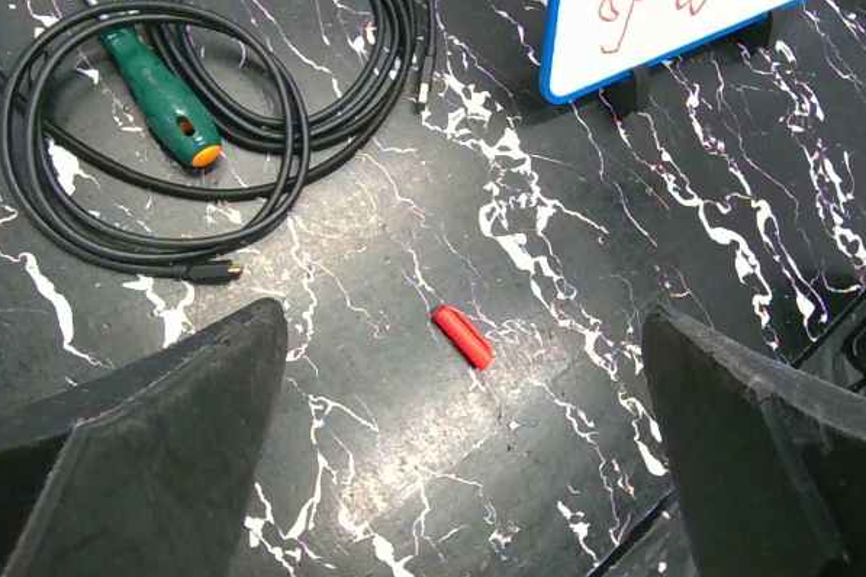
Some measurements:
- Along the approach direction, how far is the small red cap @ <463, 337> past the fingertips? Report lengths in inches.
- Approximately 4.1 inches.
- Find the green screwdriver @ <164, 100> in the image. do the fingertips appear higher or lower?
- Lower.
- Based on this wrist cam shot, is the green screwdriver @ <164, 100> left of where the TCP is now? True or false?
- True.
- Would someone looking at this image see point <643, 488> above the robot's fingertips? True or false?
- False.
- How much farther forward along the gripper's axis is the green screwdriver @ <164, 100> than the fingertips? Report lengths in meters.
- Approximately 0.172 meters.
